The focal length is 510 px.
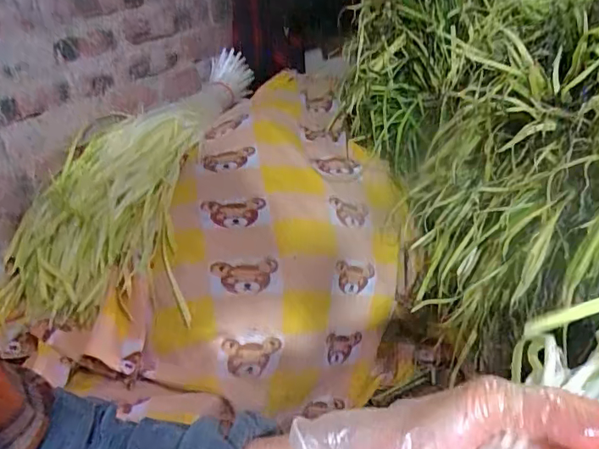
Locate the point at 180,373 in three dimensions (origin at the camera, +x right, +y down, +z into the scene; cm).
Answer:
(-16.6, 20.8, 72.5)

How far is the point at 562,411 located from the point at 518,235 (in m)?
0.518

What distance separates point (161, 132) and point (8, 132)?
24.5 centimetres

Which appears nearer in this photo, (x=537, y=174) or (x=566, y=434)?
(x=566, y=434)

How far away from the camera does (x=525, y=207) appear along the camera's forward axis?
0.654 metres

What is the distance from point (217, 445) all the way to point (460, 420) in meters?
0.129

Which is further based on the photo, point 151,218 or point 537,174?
point 151,218

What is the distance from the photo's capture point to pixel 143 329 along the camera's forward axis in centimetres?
73.9

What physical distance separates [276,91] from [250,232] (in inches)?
16.84

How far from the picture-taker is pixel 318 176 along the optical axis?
0.875 m

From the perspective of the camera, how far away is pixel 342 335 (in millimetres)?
848

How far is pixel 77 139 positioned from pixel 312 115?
1.437 ft

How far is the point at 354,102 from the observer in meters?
0.876

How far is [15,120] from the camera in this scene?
0.845 m

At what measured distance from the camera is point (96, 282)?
775 mm

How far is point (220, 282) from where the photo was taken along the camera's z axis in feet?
2.356

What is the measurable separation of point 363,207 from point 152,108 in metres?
0.452

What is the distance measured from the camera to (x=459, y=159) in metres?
0.791

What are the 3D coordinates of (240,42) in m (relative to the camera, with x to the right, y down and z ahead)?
(-0.141, -0.435, 1.230)

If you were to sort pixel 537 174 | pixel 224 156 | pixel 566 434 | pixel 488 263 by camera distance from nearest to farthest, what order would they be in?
1. pixel 566 434
2. pixel 537 174
3. pixel 488 263
4. pixel 224 156

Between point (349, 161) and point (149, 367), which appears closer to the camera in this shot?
point (149, 367)

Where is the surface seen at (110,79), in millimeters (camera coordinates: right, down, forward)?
(-347, -268, 963)

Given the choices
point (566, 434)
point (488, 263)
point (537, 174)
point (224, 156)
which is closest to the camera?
point (566, 434)
